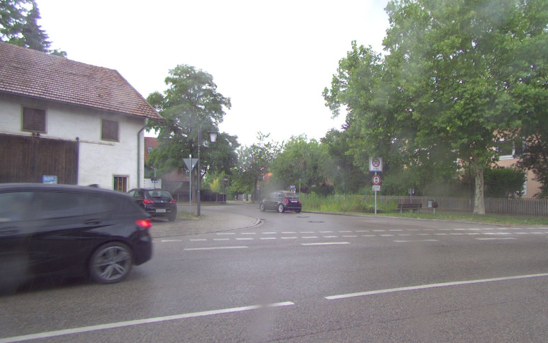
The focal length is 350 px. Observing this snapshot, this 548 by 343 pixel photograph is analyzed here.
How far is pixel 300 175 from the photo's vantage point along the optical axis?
57905 millimetres

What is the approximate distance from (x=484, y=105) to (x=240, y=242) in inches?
499

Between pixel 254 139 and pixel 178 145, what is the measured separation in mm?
11972

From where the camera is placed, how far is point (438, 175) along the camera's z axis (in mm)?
27369

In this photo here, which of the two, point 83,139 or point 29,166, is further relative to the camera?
point 83,139

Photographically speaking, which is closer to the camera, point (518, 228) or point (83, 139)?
point (518, 228)

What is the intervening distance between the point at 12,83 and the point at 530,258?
19096mm

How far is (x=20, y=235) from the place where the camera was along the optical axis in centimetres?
446

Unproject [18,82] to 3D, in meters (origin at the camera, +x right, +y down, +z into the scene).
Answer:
(-11.25, -3.73, 15.35)

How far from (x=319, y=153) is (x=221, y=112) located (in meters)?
17.3

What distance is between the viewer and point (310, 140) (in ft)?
183

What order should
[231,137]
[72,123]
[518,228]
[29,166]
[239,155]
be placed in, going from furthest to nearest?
[239,155]
[231,137]
[72,123]
[29,166]
[518,228]

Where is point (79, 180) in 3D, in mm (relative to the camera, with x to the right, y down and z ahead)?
(-9583, 427, 17047)

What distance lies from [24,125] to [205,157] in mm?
21785

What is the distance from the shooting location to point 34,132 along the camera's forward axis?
15655 millimetres

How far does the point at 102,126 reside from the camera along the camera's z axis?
59.4 ft

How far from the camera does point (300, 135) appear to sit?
180ft

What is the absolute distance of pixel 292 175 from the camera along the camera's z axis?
56311 millimetres

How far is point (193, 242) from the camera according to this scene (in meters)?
8.64

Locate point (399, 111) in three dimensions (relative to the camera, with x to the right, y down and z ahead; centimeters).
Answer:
(606, -277, 1703)

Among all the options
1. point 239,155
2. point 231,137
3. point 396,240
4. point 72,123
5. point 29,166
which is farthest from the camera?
point 239,155

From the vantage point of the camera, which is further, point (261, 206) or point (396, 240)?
point (261, 206)

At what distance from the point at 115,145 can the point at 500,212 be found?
72.3ft
